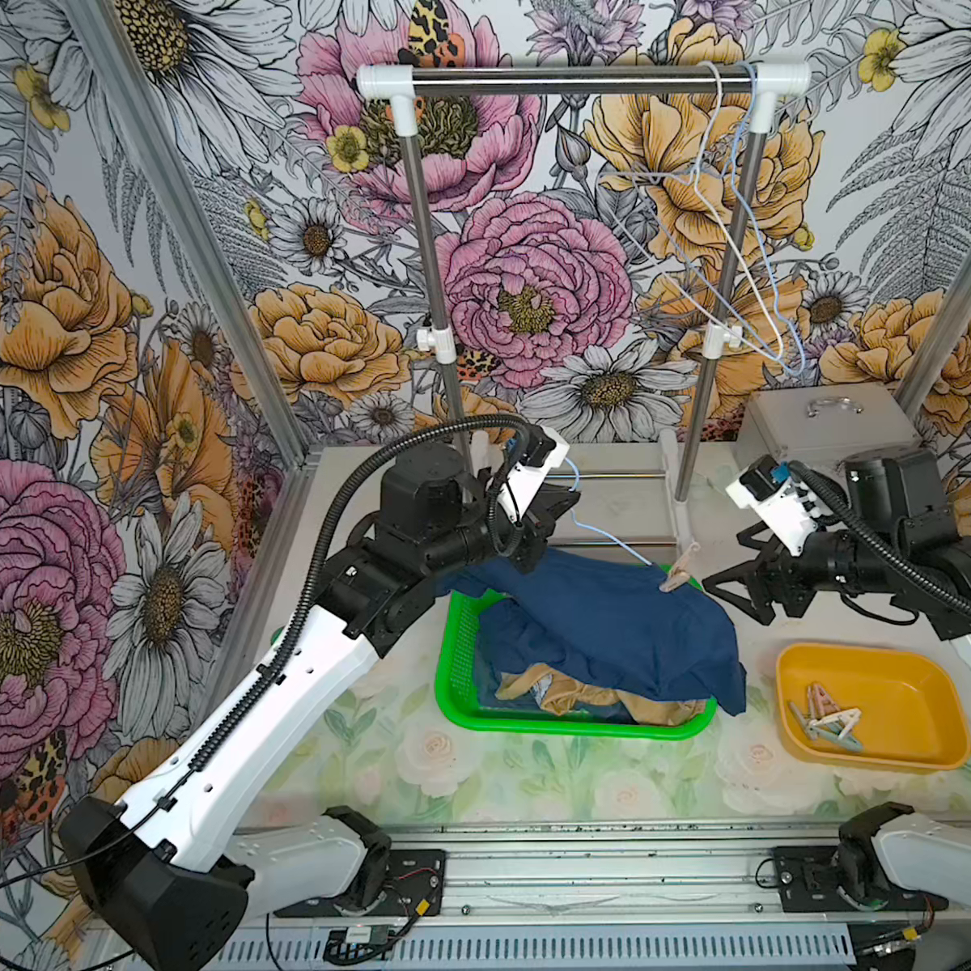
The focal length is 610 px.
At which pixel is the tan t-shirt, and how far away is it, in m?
(556, 695), 0.804 m
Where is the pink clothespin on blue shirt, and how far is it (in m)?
(822, 702), 0.887 m
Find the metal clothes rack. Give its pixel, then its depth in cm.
(402, 82), 59.0 cm
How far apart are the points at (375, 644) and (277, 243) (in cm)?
75.3
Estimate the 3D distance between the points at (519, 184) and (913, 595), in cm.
75.4
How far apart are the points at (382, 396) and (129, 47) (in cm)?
58.5
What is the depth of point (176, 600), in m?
0.892
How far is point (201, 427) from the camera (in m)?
0.957
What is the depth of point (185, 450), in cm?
91.7
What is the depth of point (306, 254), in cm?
96.3
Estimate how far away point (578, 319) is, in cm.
105.7
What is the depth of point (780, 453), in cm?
102.1
